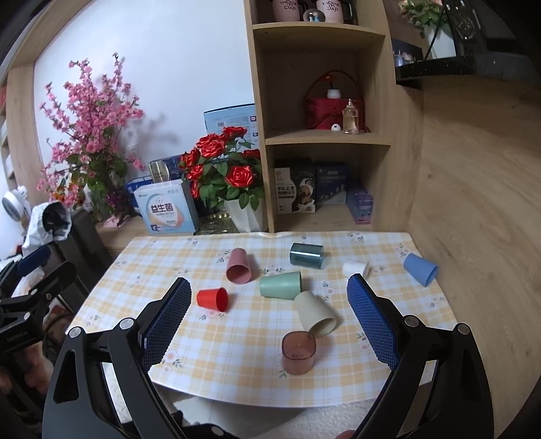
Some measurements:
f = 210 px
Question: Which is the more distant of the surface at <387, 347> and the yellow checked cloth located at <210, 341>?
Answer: The yellow checked cloth located at <210, 341>

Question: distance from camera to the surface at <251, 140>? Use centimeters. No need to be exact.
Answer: 88 centimeters

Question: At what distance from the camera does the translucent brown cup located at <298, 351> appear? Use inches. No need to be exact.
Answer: 12 inches

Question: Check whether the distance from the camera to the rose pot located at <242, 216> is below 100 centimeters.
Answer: Yes

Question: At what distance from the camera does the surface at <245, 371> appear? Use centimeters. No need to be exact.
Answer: 36 centimeters

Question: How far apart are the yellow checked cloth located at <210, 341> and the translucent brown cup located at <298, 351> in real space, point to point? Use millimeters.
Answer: 230 millimeters

